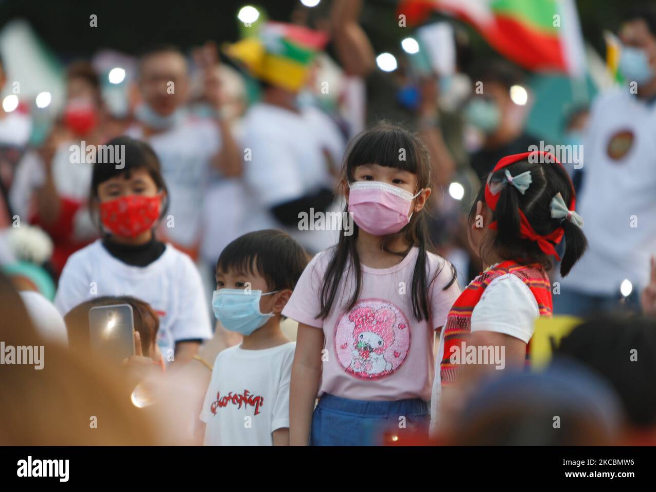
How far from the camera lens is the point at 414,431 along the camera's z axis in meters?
3.03

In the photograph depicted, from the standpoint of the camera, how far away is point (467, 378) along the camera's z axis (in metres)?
2.75

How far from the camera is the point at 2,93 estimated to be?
285 inches

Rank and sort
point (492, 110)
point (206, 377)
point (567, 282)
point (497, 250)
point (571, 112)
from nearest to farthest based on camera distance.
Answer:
point (497, 250) < point (206, 377) < point (567, 282) < point (492, 110) < point (571, 112)

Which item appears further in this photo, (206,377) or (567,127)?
(567,127)

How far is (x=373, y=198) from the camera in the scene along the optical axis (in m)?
3.16

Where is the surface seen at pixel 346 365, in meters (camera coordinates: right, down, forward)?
(0.06, 0.38, 3.09)

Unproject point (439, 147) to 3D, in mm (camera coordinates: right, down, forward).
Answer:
(794, -701, 6932)

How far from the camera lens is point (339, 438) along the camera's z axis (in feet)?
9.98

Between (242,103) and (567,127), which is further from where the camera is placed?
(567,127)

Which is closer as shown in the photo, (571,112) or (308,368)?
(308,368)

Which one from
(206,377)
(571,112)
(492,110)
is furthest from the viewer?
(571,112)

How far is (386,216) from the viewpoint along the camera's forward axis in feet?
10.4

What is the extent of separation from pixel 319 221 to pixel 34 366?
15.4 ft

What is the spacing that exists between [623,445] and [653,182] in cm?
475

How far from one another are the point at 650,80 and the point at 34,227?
13.1 feet

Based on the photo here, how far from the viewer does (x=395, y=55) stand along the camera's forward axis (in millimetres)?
7724

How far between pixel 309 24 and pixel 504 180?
4.52 metres

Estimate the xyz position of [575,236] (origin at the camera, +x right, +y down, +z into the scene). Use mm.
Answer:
(791, -29, 3109)

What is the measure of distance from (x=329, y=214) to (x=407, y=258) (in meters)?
2.98

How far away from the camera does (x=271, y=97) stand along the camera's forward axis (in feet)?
20.9

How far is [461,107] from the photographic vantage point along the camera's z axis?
7.82 m

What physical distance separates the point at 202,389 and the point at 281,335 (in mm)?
389
